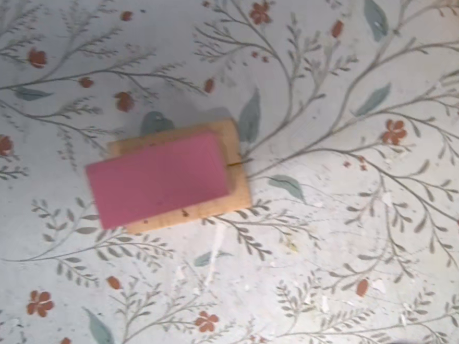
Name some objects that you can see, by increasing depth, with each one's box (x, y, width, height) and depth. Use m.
- pink rectangular block: [86, 132, 142, 97], 0.159 m
- light wooden block: [108, 119, 144, 115], 0.206 m

